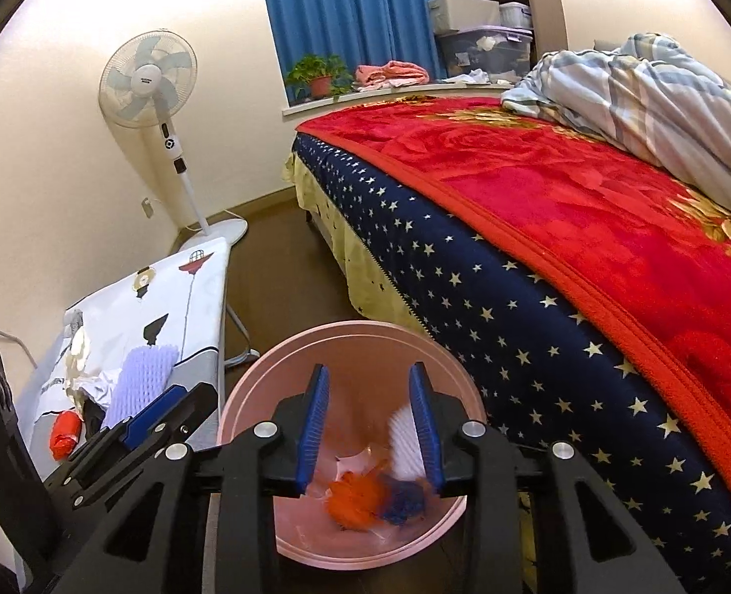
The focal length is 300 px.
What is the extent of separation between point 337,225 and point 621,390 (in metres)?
0.493

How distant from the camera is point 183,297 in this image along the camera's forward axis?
1.404ft

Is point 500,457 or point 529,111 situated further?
point 529,111

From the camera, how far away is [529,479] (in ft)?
0.198

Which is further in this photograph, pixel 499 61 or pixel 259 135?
pixel 499 61

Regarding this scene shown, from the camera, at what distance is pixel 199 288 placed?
43.4 cm

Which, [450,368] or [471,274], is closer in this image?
[471,274]

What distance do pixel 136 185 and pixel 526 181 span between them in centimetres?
144.3

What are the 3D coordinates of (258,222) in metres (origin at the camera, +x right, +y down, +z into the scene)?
(-0.558, -0.386, 1.479)

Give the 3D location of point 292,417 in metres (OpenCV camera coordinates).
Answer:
(-0.022, 0.037, 0.085)

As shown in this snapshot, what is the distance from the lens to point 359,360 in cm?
34.7

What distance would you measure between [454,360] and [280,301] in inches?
31.24

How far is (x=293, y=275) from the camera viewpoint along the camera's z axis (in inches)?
42.60

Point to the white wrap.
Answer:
(405, 443)

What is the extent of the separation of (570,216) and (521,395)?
13.7 cm

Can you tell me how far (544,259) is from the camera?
0.164m

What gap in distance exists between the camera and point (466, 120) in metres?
0.525

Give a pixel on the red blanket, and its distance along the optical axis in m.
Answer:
[590, 213], 0.182 m

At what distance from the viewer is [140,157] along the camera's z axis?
104.1 cm
